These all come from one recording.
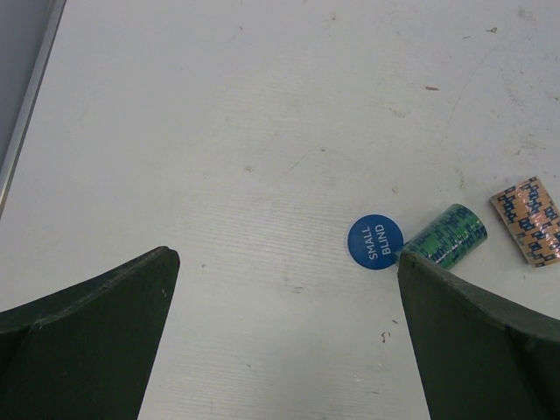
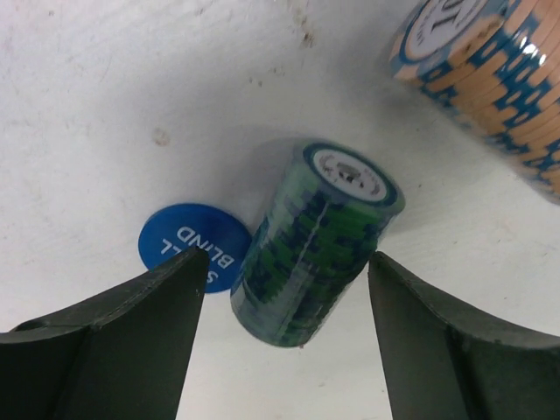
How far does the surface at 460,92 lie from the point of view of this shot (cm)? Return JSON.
{"value_cm": 8.7}

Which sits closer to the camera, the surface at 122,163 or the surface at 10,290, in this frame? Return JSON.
{"value": "surface at 122,163"}

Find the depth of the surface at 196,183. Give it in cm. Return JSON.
{"value_cm": 14.7}

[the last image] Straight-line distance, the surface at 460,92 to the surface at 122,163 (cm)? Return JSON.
{"value_cm": 11.6}

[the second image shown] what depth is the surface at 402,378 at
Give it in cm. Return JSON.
{"value_cm": 9.9}

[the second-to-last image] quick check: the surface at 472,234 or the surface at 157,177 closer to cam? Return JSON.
{"value": "surface at 472,234"}

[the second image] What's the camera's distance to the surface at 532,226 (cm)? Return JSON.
{"value_cm": 15.4}

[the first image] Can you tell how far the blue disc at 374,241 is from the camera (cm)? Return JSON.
{"value_cm": 33.0}

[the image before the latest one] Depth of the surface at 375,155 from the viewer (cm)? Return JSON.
{"value_cm": 35.1}

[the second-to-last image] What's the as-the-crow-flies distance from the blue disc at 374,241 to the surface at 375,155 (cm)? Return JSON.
{"value_cm": 8.2}

